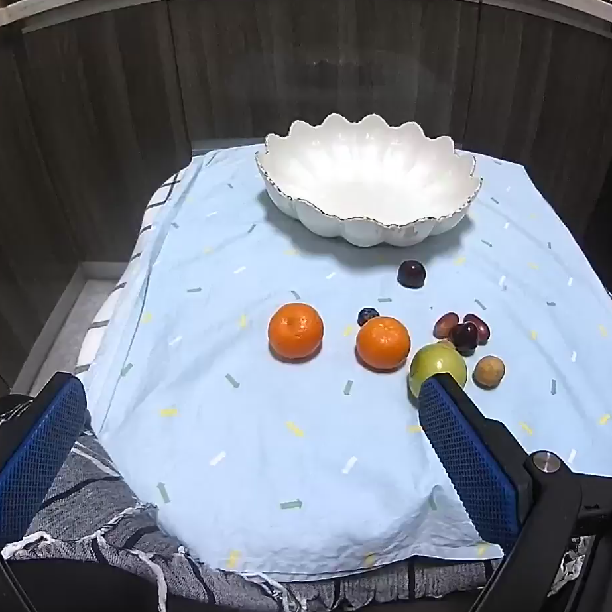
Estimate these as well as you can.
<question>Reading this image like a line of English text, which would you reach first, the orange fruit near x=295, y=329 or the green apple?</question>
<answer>the orange fruit</answer>
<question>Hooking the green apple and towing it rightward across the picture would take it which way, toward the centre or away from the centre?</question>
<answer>away from the centre</answer>
